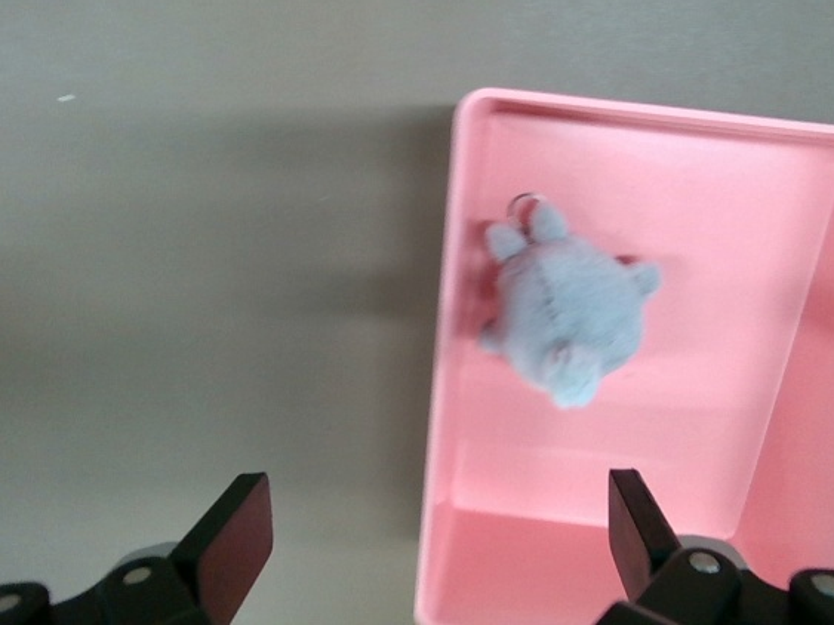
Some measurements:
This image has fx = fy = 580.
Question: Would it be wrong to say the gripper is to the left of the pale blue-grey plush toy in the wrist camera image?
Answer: no

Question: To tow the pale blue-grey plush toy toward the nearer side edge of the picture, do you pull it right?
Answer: yes

